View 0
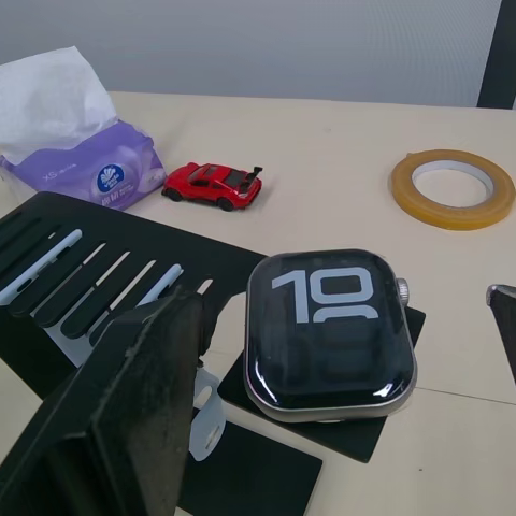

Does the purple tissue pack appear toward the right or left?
left

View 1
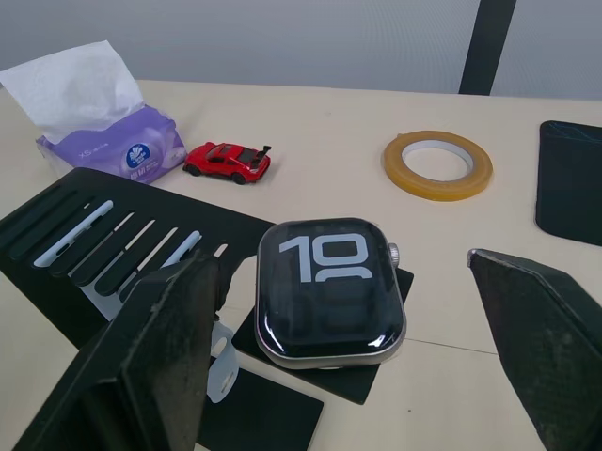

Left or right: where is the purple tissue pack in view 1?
left

